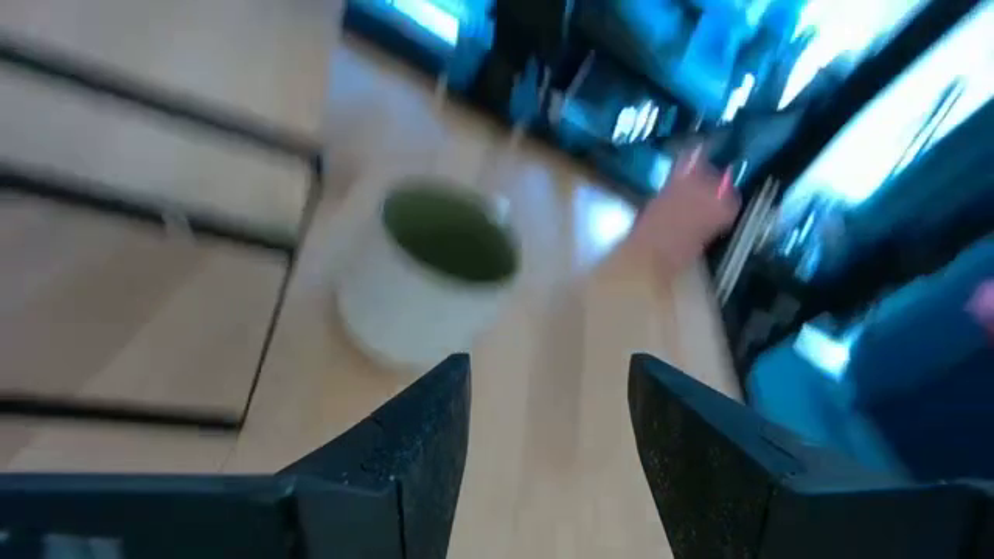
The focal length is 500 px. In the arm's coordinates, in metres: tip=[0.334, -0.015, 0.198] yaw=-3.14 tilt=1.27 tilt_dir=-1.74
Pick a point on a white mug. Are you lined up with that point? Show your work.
White mug: at (423, 272)
Spot straight below the gripper: below the image
Error right in the image ≈ -0.004 m
Error up in the image ≈ 0.145 m
Image right, in the arm's axes = (cos(yaw), sin(yaw)) = (cos(-3.14), sin(-3.14)) = (-1.000, -0.002)
Image up, in the arm's axes = (-sin(yaw), cos(yaw)) = (0.002, -1.000)
Move = error right × image right + error up × image up = -0.004 × (-1.000, -0.002) + 0.145 × (0.002, -1.000) = (0.004, -0.145) m
New position = tip + move = (0.334, -0.015) + (0.004, -0.145) = (0.338, -0.160) m
Distance to move = √(0.004² + (-0.145)²) = 0.145 m
Lined up (within 0.02 m)? 0.145 ≥ 0.02, so no
